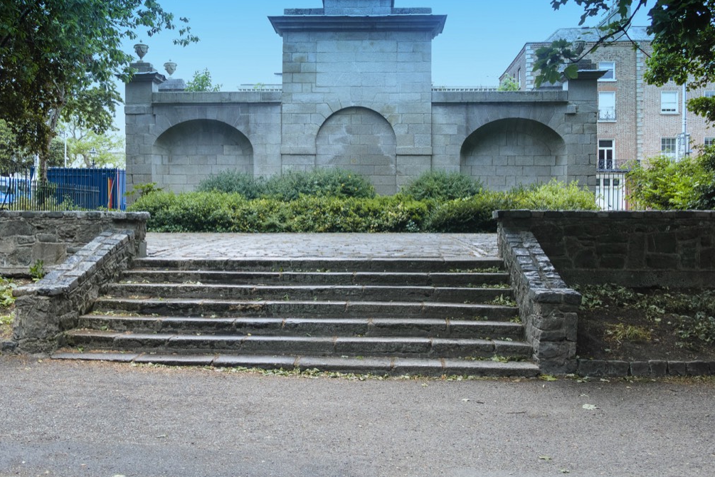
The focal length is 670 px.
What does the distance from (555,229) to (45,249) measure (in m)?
6.96

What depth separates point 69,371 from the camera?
6.30 metres

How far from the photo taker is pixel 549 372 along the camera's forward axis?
6.47 m

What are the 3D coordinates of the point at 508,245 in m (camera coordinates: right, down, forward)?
(1.85, 0.08, 8.27)

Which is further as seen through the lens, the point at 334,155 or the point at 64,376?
the point at 334,155

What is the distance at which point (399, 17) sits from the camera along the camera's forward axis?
18622 millimetres

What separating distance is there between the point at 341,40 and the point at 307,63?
1.15 m

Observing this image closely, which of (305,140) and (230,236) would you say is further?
(305,140)

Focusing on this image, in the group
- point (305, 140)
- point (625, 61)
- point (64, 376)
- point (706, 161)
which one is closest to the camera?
point (64, 376)

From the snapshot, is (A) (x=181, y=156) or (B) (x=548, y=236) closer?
(B) (x=548, y=236)

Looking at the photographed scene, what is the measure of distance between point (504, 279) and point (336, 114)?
11.9 meters

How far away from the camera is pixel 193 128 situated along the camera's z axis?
19601 millimetres

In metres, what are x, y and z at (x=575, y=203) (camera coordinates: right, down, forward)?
(4.79, -0.76, 14.77)

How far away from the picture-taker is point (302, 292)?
26.0 feet

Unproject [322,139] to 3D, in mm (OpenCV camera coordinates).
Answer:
(-997, -2837, 19056)

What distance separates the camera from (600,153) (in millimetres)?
41847

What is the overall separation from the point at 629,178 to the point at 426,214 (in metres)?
8.29

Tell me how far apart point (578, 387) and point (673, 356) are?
1.37m

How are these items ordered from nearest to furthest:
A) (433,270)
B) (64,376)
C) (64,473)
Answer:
(64,473) → (64,376) → (433,270)

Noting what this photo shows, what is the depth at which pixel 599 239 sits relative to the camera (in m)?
8.68

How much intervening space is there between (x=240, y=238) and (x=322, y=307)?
16.8ft

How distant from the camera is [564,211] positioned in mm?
8616

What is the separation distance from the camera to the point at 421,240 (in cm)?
1189
